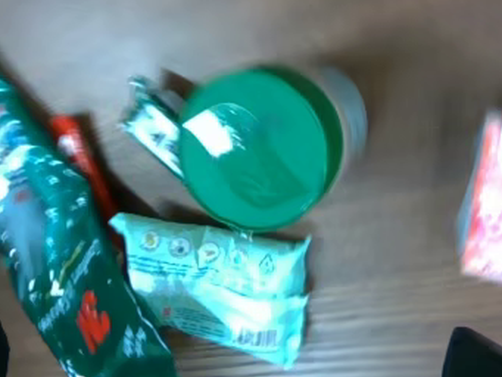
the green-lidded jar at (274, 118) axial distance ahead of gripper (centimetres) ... 10.3
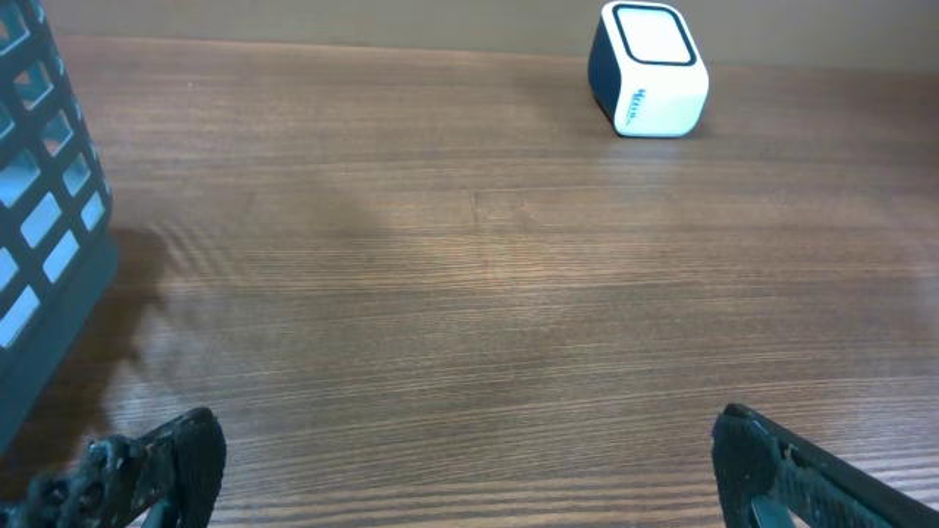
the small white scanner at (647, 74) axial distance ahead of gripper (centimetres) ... 39.2
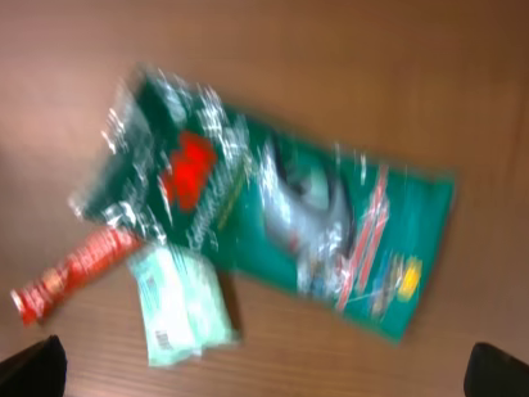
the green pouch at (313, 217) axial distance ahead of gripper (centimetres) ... 24.2
